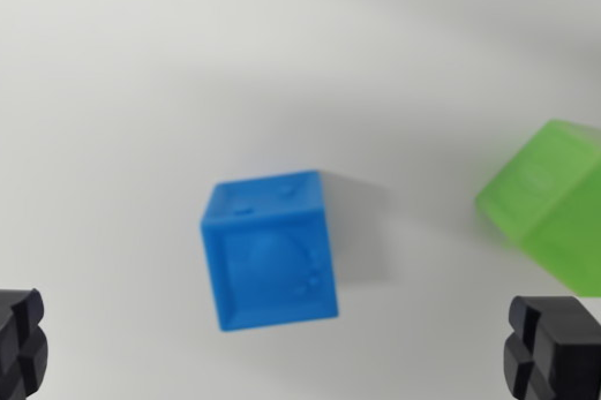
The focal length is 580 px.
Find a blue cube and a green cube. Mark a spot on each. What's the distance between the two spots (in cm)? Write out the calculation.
Blue cube: at (264, 228), depth ≈ 25.1 cm
Green cube: at (568, 200), depth ≈ 24.6 cm
Offset in the image plane ≈ 12.8 cm
Depth offset = 25.1 - 24.6 = 0.5 cm
Total distance = √(offset in the image plane² + depth offset²) = √(12.8² + 0.5²) = 12.8 cm
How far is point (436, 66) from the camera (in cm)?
28.2
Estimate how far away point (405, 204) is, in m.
0.301
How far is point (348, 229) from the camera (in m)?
0.305
